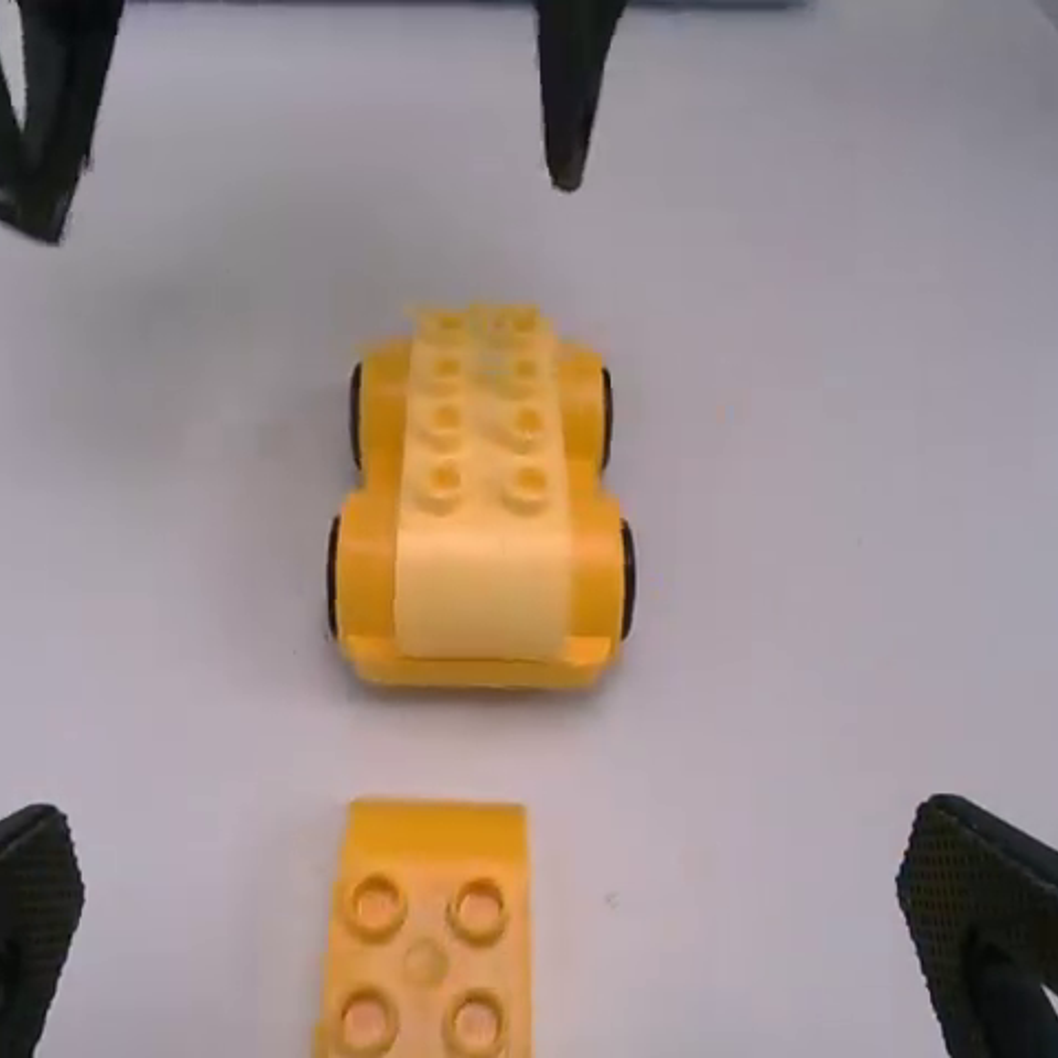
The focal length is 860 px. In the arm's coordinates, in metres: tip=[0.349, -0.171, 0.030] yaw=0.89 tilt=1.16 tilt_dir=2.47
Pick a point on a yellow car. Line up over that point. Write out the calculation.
Yellow car: pixel (483, 519)
Spot straight below the gripper: (499, 961)
Error right in the picture: about -0.002 m
Error up in the picture: about 0.069 m
Picture right, in the arm's axes = (cos(yaw), sin(yaw)) = (cos(0.89), sin(0.89)) = (0.629, 0.777)
Picture up, in the arm's axes = (-sin(yaw), cos(yaw)) = (-0.777, 0.629)
Move = error right * picture right + error up * picture up = -0.002 * (0.629, 0.777) + 0.069 * (-0.777, 0.629) = (-0.055, 0.042) m
New position = tip + move = (0.349, -0.171) + (-0.055, 0.042) = (0.294, -0.129) m
Distance to move = sqrt((-0.055)^2 + 0.042^2) = 0.069 m
Lined up already (within 0.02 m)? 0.069 >= 0.02, so no
